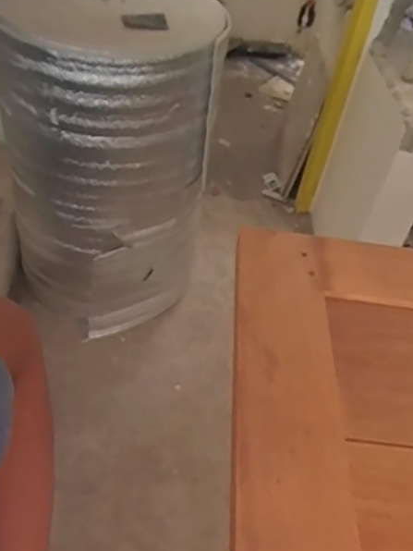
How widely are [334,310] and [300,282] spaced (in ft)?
0.23

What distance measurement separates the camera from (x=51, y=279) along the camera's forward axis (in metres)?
1.90

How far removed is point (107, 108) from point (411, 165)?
2.836 feet

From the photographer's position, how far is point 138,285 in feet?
5.88

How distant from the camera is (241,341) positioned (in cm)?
74.8

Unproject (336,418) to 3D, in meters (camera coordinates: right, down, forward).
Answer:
(0.171, 0.188, 0.704)

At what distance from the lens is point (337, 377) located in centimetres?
74.7

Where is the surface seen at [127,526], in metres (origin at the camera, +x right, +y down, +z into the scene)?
(-0.218, 0.694, 1.481)

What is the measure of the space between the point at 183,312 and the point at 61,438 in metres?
0.63

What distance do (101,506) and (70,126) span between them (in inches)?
40.72

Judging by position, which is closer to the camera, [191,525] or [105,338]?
[191,525]

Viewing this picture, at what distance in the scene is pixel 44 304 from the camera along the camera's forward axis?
201.6 centimetres

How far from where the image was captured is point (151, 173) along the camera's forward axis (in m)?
1.49

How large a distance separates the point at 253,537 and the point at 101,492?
1.07m

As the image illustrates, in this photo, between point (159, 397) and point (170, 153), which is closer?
point (170, 153)

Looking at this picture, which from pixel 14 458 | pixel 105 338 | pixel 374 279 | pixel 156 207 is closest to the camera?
pixel 14 458

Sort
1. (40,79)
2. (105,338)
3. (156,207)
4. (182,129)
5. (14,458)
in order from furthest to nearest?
(105,338)
(156,207)
(182,129)
(40,79)
(14,458)

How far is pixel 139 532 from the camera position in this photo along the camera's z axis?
1.47 meters

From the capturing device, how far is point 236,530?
57.5cm

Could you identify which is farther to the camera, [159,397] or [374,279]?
[159,397]

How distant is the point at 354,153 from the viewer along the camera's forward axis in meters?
1.82

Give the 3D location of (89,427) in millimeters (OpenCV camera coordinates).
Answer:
(-360, 467, 1645)

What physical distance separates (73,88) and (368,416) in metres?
0.96
